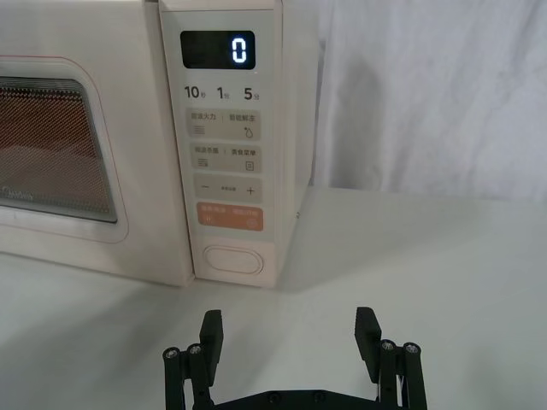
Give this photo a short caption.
Robot gripper facing a microwave

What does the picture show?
A white microwave with a control panel stands on a white surface in front of a pale curtain, with a black gripper's two fingers in the foreground.

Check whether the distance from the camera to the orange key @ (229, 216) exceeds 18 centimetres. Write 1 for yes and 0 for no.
1

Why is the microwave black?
It isn't; it's white.

